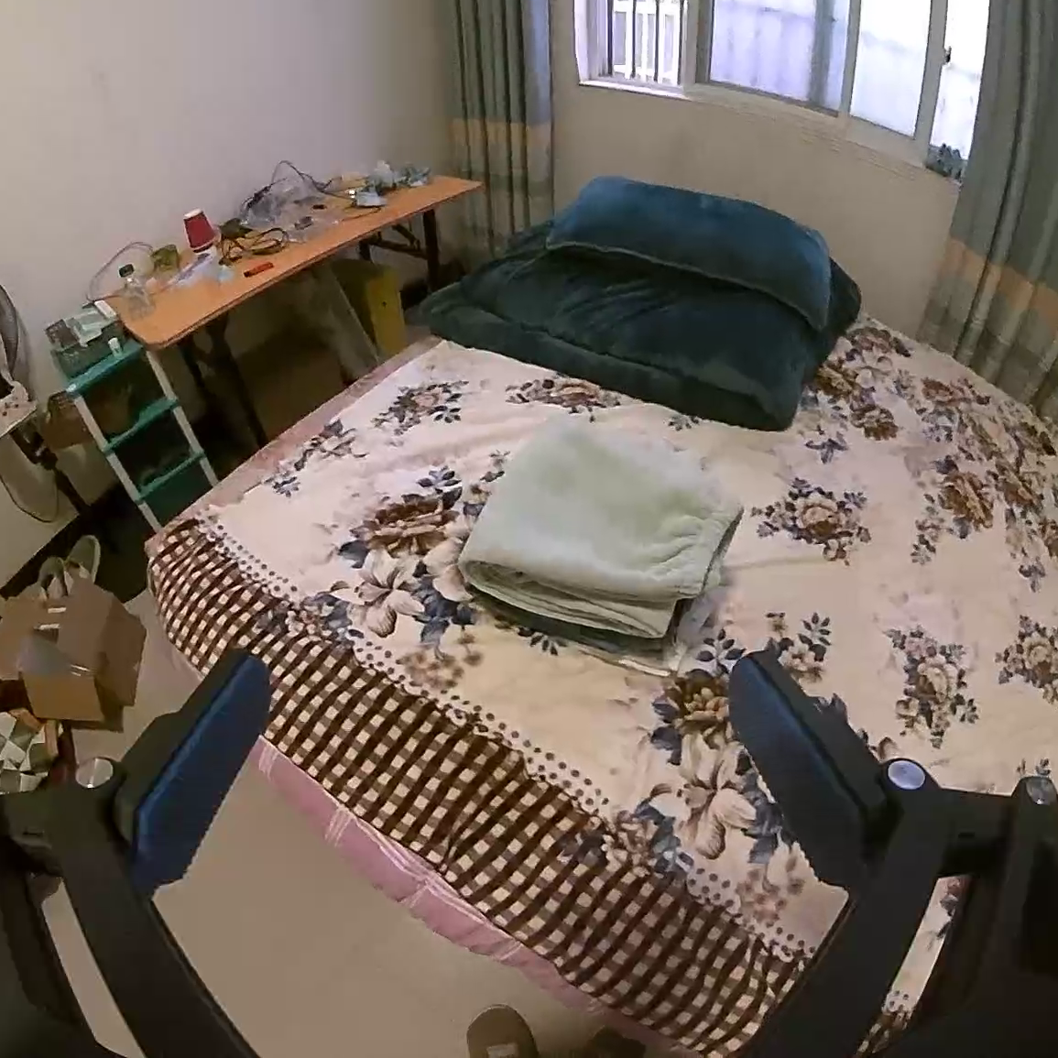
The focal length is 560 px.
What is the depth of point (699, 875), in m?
0.51
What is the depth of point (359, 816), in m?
0.59
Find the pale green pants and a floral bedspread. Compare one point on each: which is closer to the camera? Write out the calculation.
Pale green pants: pixel (597, 541), depth ≈ 63.6 cm
Floral bedspread: pixel (903, 601), depth ≈ 75.0 cm
Comparison: 63.6 < 75.0
Answer: pale green pants
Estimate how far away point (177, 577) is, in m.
0.84
